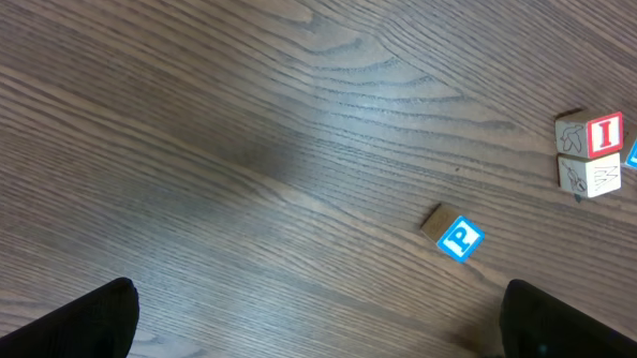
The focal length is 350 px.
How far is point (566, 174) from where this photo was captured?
29.6cm

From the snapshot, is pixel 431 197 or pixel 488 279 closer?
pixel 431 197

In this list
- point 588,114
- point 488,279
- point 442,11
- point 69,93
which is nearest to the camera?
point 69,93

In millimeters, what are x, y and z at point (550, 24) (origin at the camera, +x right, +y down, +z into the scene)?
(183, -122, 274)

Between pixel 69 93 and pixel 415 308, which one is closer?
pixel 69 93

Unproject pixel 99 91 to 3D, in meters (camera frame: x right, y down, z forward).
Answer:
(-0.152, -0.060, 0.237)

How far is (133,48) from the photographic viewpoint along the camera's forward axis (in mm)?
234

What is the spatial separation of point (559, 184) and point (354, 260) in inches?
7.68

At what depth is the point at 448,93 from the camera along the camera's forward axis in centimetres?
27.5

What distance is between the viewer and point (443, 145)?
0.284 m

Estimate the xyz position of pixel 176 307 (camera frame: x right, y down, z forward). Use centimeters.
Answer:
(-11.6, 10.5, 28.3)

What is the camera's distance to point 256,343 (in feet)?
0.993

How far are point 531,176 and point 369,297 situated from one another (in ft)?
0.579

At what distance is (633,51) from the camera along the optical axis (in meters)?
0.290

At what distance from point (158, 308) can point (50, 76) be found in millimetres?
188

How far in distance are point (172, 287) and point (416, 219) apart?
20.9 cm

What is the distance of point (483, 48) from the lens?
0.887ft

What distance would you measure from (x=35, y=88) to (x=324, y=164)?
206 mm

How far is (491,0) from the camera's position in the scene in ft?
0.861

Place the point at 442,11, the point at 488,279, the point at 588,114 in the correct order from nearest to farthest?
the point at 442,11 → the point at 588,114 → the point at 488,279

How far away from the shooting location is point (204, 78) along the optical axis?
0.804 ft

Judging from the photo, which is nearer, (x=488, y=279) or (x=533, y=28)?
(x=533, y=28)

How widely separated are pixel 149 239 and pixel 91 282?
0.058 m
